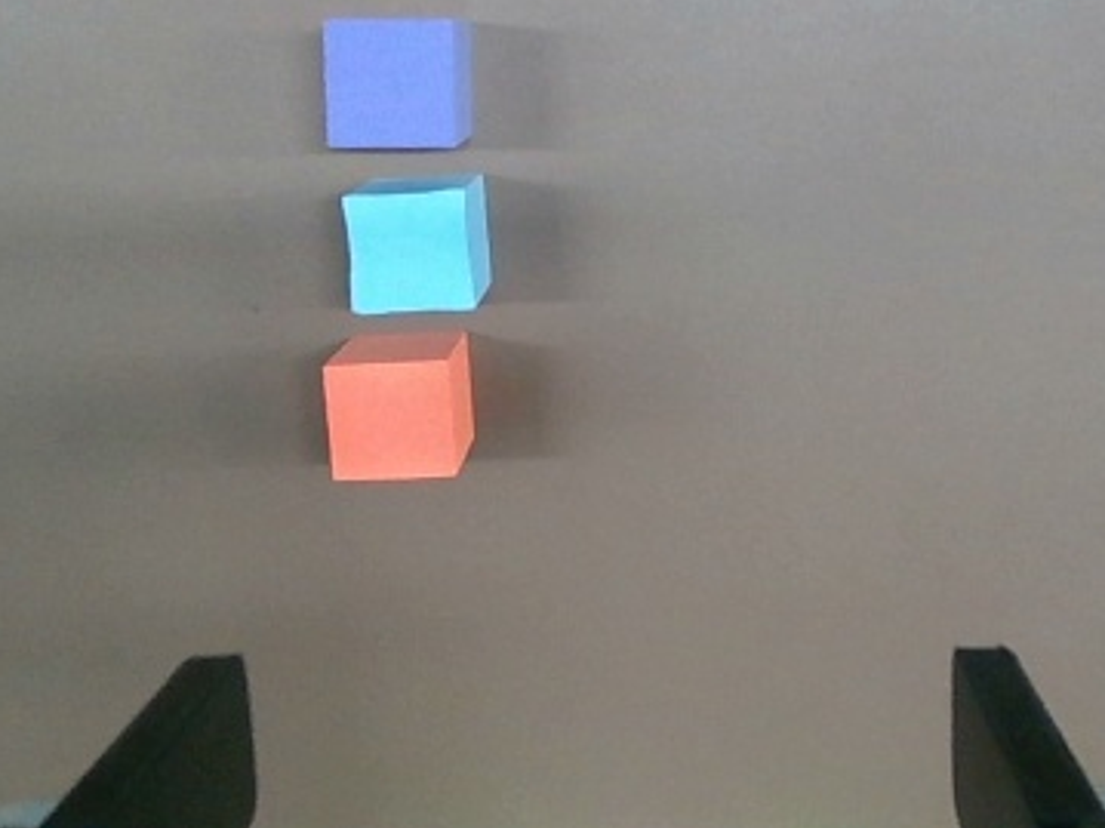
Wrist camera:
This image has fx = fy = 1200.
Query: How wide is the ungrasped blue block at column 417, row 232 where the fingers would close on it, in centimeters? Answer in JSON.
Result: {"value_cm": 6.9}
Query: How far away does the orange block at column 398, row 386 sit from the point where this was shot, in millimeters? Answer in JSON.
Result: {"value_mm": 583}
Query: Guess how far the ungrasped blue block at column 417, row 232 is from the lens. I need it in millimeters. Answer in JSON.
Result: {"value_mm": 576}
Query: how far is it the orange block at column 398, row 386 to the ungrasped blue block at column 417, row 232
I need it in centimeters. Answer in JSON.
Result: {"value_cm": 7.6}
